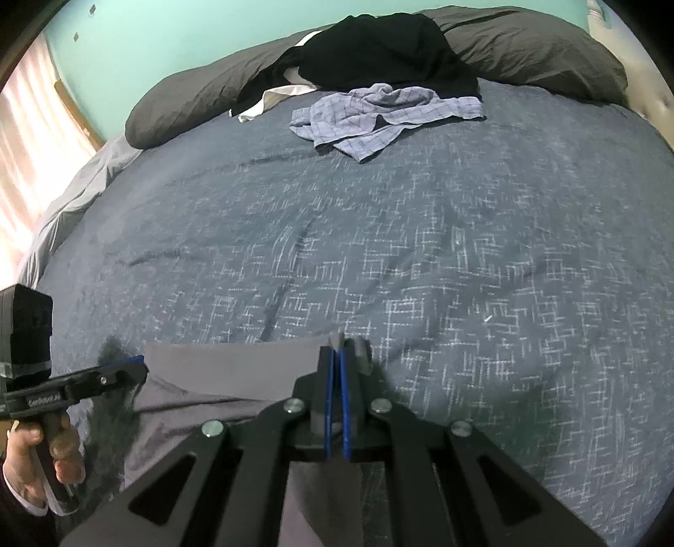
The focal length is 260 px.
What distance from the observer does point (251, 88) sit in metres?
0.526

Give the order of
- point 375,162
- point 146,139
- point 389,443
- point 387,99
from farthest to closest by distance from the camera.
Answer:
point 146,139
point 387,99
point 375,162
point 389,443

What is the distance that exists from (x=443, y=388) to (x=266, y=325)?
121 millimetres

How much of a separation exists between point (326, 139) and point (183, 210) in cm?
22.2

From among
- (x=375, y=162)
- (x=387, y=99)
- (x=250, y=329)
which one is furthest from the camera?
(x=387, y=99)

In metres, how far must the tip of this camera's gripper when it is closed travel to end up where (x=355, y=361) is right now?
0.020

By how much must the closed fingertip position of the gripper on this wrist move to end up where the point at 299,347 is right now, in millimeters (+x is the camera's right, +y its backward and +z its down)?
(-22, -17, -3)

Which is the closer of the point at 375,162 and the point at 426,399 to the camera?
the point at 426,399

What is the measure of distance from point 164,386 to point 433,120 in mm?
414

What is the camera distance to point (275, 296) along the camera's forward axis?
0.187 meters

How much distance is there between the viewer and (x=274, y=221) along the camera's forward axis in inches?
9.46

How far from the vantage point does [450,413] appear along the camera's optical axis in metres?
0.118

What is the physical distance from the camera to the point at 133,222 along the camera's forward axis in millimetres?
362

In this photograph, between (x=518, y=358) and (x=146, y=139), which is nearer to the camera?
(x=518, y=358)

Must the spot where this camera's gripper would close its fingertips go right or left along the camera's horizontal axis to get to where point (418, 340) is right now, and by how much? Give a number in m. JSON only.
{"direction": "right", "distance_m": 0.048}

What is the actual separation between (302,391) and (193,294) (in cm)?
17.0

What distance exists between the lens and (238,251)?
0.227 m

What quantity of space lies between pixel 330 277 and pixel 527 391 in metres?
0.151

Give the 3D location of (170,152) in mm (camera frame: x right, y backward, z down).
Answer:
(-491, -582, -410)

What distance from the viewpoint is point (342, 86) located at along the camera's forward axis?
46.0cm

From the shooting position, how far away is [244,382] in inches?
5.65

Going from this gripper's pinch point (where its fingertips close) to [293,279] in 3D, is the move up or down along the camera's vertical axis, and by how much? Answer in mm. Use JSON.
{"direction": "up", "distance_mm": 44}

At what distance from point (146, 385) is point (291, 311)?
0.136m

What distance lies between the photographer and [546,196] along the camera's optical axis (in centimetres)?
17.5

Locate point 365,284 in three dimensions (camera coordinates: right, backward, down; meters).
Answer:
(0.021, -0.174, -0.003)

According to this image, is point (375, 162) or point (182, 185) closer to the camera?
point (375, 162)

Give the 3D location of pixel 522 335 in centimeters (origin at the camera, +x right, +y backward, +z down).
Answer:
(11.4, -12.6, 2.8)
